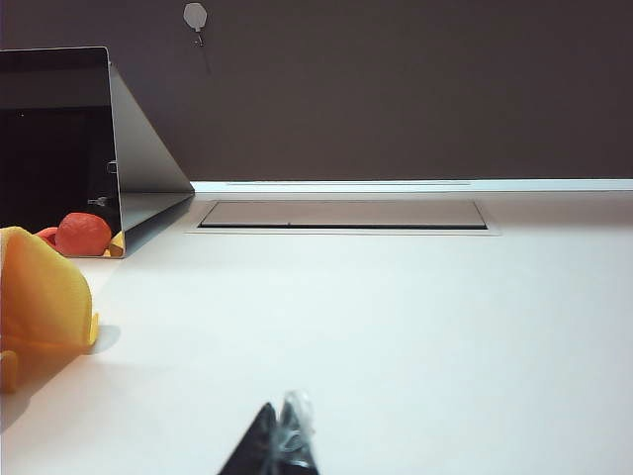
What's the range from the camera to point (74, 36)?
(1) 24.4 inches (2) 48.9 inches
1
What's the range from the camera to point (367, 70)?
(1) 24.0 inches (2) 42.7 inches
1
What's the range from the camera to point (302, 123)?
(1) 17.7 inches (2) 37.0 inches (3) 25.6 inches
3
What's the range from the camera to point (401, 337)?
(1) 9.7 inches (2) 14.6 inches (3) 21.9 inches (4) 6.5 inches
2
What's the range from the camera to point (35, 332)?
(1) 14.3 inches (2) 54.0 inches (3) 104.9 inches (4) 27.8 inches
1
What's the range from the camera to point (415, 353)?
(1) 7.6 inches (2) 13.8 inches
2
